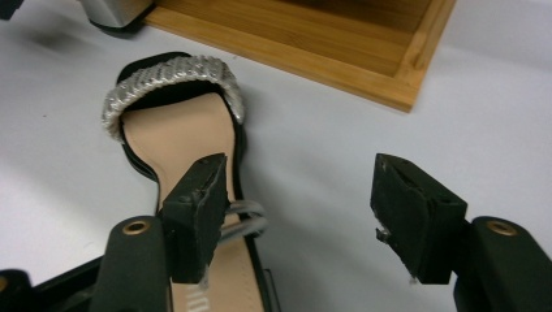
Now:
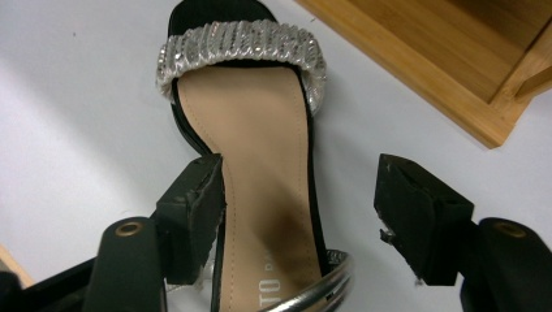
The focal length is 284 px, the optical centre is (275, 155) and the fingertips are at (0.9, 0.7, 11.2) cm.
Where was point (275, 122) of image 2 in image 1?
[206, 135]
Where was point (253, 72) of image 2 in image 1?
[185, 103]
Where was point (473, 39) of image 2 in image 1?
[368, 36]
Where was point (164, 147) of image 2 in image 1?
[121, 183]
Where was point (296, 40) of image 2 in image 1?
[200, 63]
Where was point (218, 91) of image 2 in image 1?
[157, 124]
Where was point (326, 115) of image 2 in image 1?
[255, 122]
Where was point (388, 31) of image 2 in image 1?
[295, 48]
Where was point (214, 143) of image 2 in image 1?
[158, 165]
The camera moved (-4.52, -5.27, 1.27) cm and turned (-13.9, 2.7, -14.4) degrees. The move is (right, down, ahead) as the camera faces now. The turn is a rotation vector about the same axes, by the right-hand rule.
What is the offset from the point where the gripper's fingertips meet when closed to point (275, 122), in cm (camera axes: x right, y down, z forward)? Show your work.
In image 1: (206, 135)
Lens distortion: small
Corrected for the turn = (206, 135) rotated by (13.9, -2.7, 14.4) degrees = (204, 43)
Shift in y = 43 - 122 = -79 px
Pixels from centre = 43 - 155 = -112 px
Depth = (focal length * move down - pixels from centre * move ahead) / shift = (284 * (-5.27) - (-112) * 1.27) / (-79) = (-1496.68 - (-142.24)) / (-79) = -1354.44 / (-79) = 17.1 cm
Right of the camera = (x - centre x) * depth / focal length = (275 - 275) * 17.1 / 284 = 0.0 cm
Down from the camera = (y - centre y) * depth / focal length = (122 - 155) * 17.1 / 284 = -2.0 cm
From the fingertips = (right, down, depth) - fingertips = (0.0, -2.0, 17.1) - (0.9, 0.7, 11.2) = (-0.9, -2.7, 5.9) cm
Between the fingers? no
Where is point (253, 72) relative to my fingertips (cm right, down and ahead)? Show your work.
In image 1: (185, 103)
Lens distortion: small
Corrected for the turn = (185, 103) rotated by (13.9, -2.7, 14.4) degrees = (188, 0)
Shift in y = 0 - 72 = -72 px
Pixels from centre = 0 - 155 = -155 px
Depth = (focal length * move down - pixels from centre * move ahead) / shift = (284 * (-5.27) - (-155) * 1.27) / (-72) = (-1496.68 - (-196.85)) / (-72) = -1299.83 / (-72) = 18.1 cm
Right of the camera = (x - centre x) * depth / focal length = (253 - 275) * 18.1 / 284 = -1.4 cm
Down from the camera = (y - centre y) * depth / focal length = (72 - 155) * 18.1 / 284 = -5.3 cm
From the fingertips = (right, down, depth) - fingertips = (-1.4, -5.3, 18.1) - (0.9, 0.7, 11.2) = (-2.3, -6.0, 6.9) cm
Between the fingers? no
